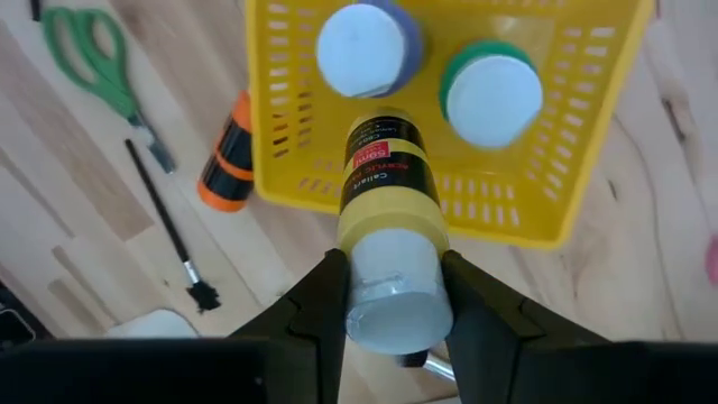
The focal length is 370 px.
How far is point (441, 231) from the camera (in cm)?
10.5
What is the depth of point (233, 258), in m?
0.291
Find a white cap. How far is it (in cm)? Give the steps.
Pixel: (491, 95)
Edge pixels: (461, 67), (523, 129)
Apparent size = √((523 − 461)² + (129 − 67)²) = 88 px
Physical size ≈ 2.6 cm
Depth = focal length × physical size ÷ apparent size = 370 × 2.6 ÷ 88 = 10.9 cm
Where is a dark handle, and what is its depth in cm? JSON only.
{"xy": [168, 229], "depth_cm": 29.0}
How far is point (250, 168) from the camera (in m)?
0.221
